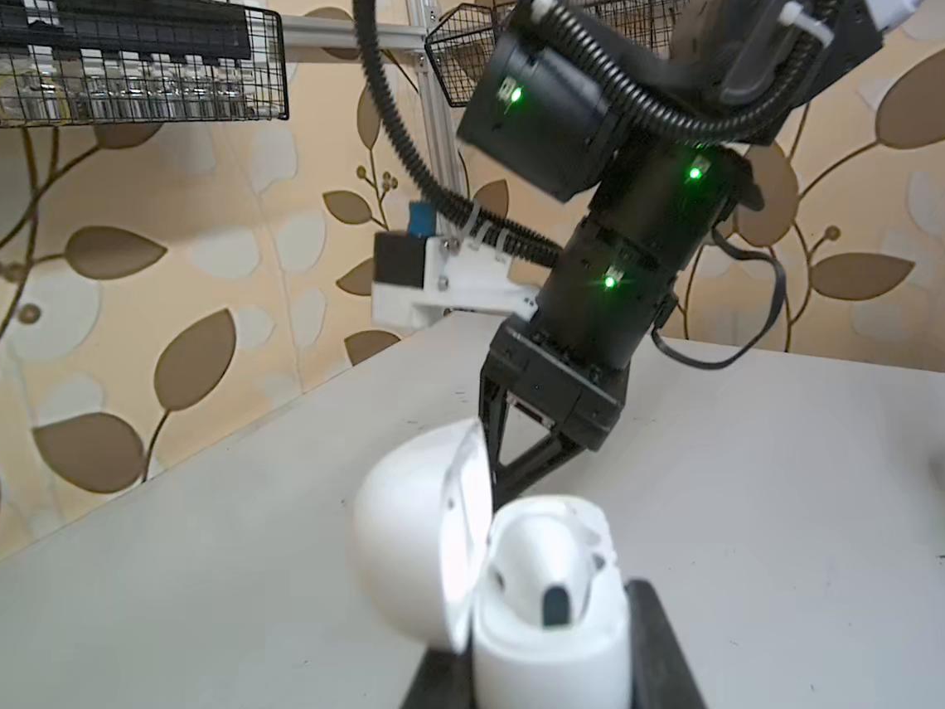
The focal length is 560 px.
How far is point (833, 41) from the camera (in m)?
0.23
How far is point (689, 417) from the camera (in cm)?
55.4
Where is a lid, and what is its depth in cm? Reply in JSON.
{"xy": [421, 507], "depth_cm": 7.5}
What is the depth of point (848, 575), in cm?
36.3
